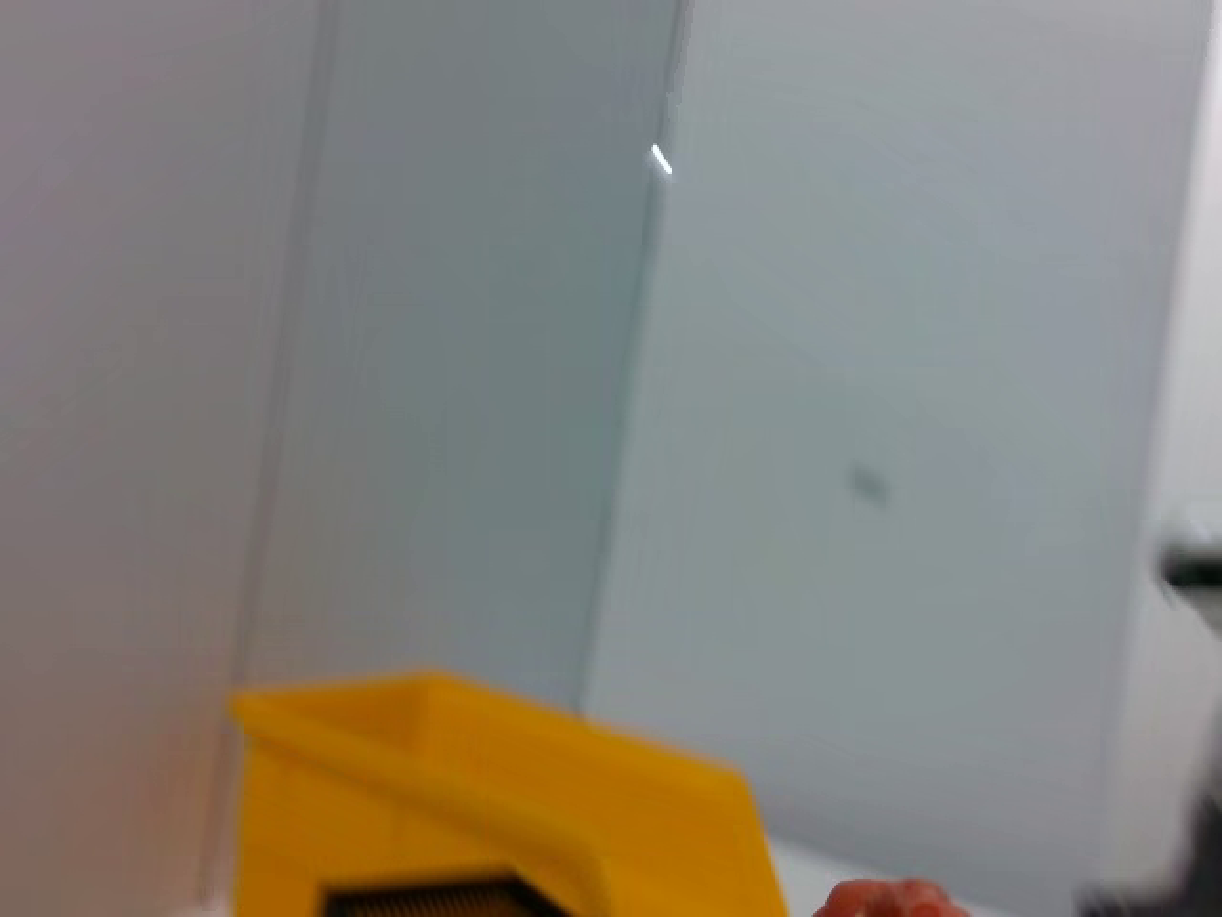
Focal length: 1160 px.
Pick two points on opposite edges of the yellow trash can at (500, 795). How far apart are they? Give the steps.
Real size ≈ 21.7 cm
Edge pixels: (245, 795), (749, 795)
Size in the image = 749 − 245 = 504 px
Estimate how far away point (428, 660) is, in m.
0.725
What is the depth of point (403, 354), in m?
0.655
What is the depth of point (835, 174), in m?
0.909
